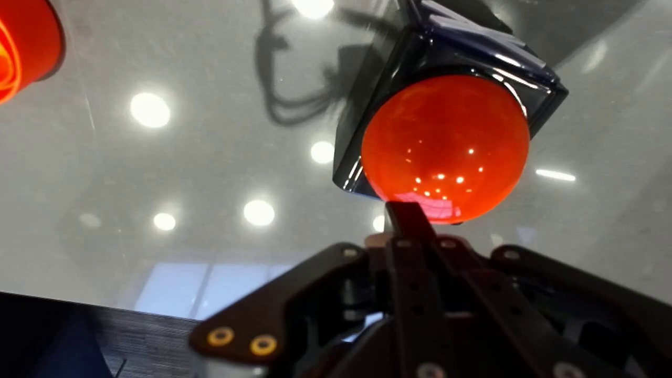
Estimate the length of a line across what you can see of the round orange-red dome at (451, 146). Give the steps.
Physical span ≈ 7.8 cm
Edges: (376, 113), (519, 177)
Span in the image = √((519 - 376)² + (177 - 113)²) = 157 px
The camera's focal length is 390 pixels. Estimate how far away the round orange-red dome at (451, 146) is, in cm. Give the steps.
Distance from the camera = focal length · physical span / span in the image = 390 · 7.8 / 157 = 19.4 cm
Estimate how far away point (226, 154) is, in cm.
33.0
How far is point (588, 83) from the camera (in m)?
0.274
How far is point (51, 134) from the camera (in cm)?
32.7
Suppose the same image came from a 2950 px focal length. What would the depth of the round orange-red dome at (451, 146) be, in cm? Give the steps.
Distance from the camera = focal length · physical span / span in the image = 2950 · 7.8 / 157 = 146.6 cm
